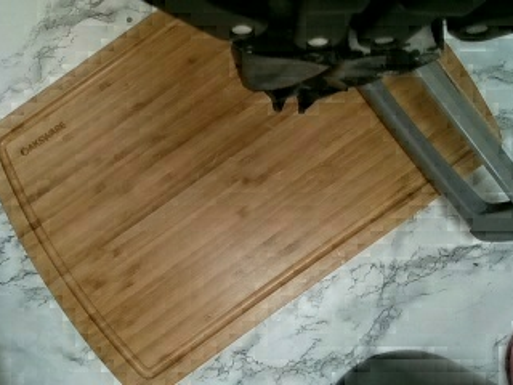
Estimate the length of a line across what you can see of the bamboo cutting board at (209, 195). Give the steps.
Real size ≈ 29.2 cm
Opposite edges: (105, 48), (285, 302)
Size in the image = √((285 − 105)² + (302 − 48)²) = 311 px
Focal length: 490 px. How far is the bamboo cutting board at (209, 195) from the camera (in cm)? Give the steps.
Distance from the camera = focal length × real size ÷ size in the image = 490 × 29.2 ÷ 311 = 46.0 cm
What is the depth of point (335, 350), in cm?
44.3
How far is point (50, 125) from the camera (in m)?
0.474
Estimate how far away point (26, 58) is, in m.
0.492
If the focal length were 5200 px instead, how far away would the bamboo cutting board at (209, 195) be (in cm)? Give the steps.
Distance from the camera = focal length × real size ÷ size in the image = 5200 × 29.2 ÷ 311 = 488.2 cm
